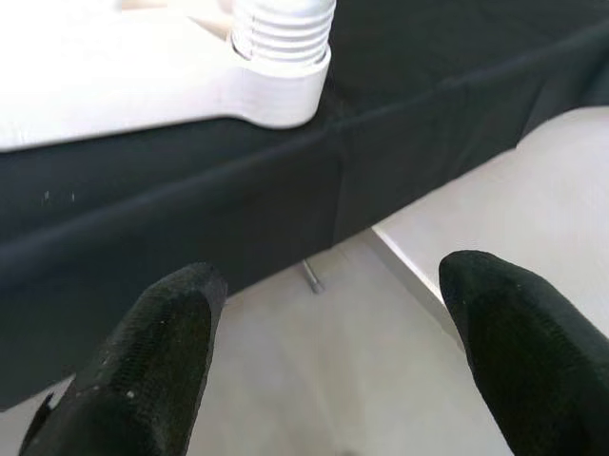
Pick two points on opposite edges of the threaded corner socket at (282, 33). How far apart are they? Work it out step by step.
Real size ≈ 5.1 cm
Edge pixels: (230, 33), (328, 33)
Apparent size = 328 - 230 = 98 px
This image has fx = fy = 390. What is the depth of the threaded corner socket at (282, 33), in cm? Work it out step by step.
Distance = focal length · real size / apparent size = 390 · 5.1 / 98 = 20.3 cm
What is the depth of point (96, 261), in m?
0.213
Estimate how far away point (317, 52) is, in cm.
19.8
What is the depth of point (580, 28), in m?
0.385
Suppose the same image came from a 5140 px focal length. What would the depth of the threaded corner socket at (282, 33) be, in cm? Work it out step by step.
Distance = focal length · real size / apparent size = 5140 · 5.1 / 98 = 267.5 cm
